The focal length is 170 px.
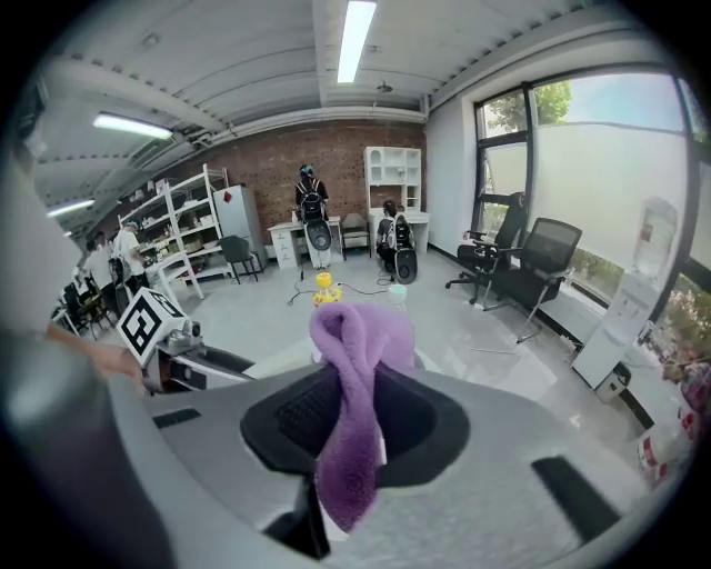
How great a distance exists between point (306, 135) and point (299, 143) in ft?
0.700

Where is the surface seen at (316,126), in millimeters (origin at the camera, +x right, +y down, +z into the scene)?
(-767, -2865, 2426)

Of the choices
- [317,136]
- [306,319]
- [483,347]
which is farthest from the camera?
[317,136]

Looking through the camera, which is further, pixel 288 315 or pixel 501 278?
pixel 288 315

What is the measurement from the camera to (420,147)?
281.1cm

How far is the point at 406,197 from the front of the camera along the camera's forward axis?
119.18 inches

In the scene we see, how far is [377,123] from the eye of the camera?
2.533 meters

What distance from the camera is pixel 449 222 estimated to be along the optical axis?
8.888 feet

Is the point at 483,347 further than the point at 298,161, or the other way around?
the point at 298,161

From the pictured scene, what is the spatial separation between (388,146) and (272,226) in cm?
283.2

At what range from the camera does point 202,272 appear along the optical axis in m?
2.630

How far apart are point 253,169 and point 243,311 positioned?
2.713 m

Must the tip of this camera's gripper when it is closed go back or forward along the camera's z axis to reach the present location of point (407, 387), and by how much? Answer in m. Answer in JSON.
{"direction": "back", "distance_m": 0.025}

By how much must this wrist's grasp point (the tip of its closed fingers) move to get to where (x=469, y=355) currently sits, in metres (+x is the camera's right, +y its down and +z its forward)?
(0.894, 0.548, 1.001)

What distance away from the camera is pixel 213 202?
219.5 cm

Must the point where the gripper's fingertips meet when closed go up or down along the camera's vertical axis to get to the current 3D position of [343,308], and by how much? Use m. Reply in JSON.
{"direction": "up", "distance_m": 0.036}

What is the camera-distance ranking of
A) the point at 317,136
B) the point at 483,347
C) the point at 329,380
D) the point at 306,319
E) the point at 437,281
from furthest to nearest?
the point at 317,136 > the point at 437,281 > the point at 306,319 > the point at 483,347 > the point at 329,380

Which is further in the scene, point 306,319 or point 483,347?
point 306,319

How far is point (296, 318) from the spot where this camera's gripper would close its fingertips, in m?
1.770

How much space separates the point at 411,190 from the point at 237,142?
143.60 inches

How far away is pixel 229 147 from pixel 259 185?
1074 millimetres

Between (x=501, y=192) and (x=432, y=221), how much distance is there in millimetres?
1485

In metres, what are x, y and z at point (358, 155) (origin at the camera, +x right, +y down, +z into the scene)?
(0.023, -2.390, 2.782)

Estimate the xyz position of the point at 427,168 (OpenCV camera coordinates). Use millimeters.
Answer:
(1478, -2338, 2994)

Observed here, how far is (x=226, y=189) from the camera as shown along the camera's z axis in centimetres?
215.3

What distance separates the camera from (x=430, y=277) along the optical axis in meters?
2.264

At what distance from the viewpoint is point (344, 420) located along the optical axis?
93 mm
